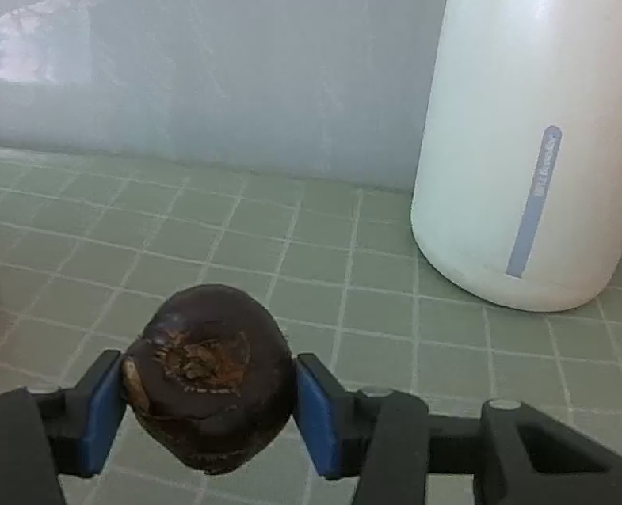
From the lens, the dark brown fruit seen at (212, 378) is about 11 cm away.
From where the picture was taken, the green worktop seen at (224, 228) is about 35 cm away.
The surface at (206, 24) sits 39 cm from the camera.
